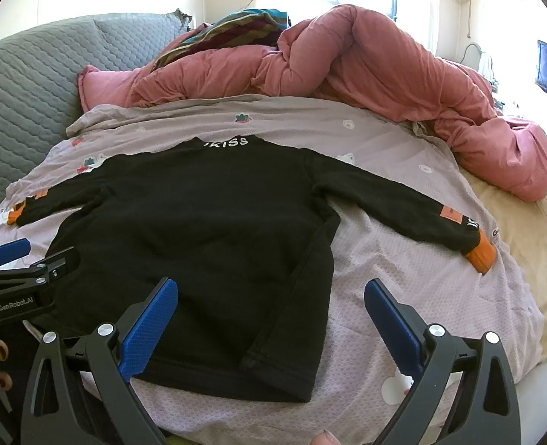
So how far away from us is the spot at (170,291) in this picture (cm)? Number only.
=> 10.1
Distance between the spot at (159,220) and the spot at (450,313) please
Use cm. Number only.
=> 37.4
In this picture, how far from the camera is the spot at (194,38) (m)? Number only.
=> 0.623
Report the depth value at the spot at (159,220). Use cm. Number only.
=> 27.7
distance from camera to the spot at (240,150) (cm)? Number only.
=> 44.6
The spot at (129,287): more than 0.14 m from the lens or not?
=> yes
